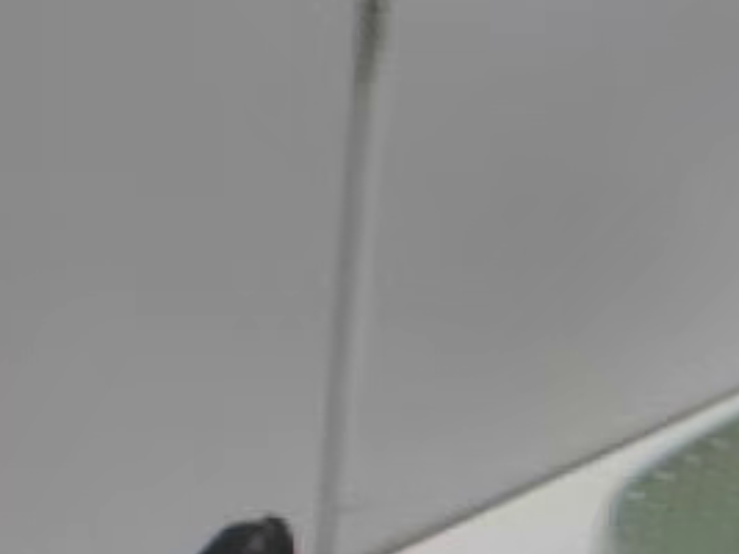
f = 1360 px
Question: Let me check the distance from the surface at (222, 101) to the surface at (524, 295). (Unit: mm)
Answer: 138

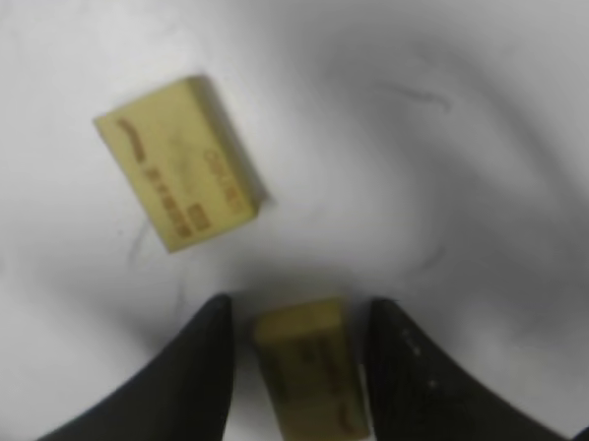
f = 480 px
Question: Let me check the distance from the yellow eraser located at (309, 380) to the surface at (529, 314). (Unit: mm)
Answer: 56

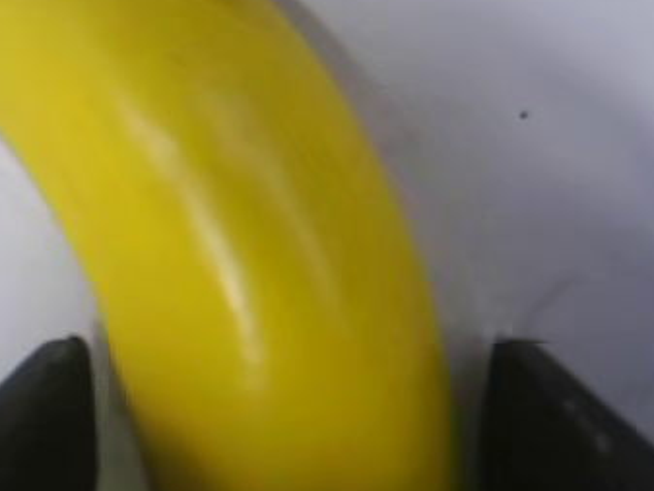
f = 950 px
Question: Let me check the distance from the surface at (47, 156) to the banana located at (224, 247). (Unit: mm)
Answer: 24

